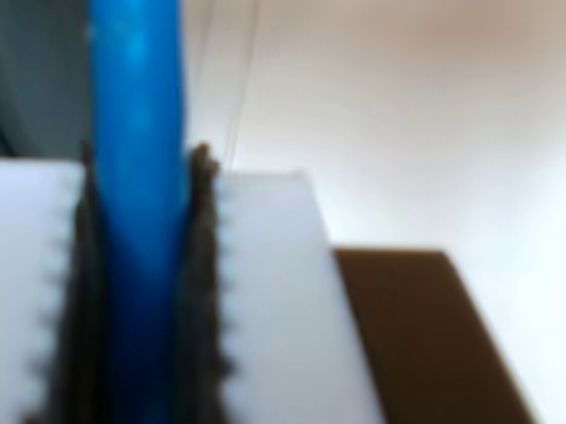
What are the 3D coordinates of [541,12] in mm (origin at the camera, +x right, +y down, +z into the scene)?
(389, -303, 1835)

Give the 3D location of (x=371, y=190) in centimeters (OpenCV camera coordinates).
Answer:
(12.9, -3.1, 174.7)

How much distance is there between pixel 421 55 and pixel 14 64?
2.544 feet

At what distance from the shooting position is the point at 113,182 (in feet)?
0.331

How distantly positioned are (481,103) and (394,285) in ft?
5.676

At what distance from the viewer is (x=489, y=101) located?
178.9 cm

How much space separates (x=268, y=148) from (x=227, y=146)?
0.202 ft

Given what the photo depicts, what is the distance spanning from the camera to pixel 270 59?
6.019ft

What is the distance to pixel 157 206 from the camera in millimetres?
101

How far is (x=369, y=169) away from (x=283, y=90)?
184 mm

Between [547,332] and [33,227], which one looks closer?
[33,227]

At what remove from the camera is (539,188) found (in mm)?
1737

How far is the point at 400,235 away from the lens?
1.720 meters

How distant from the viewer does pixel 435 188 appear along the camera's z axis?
1.744 metres

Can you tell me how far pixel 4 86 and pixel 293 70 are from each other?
0.670 m

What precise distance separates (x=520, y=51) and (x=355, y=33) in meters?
0.246

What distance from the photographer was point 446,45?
182.6cm

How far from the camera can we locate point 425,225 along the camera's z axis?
1.725 metres

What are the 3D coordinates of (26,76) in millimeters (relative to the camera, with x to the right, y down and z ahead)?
(-280, -149, 1271)
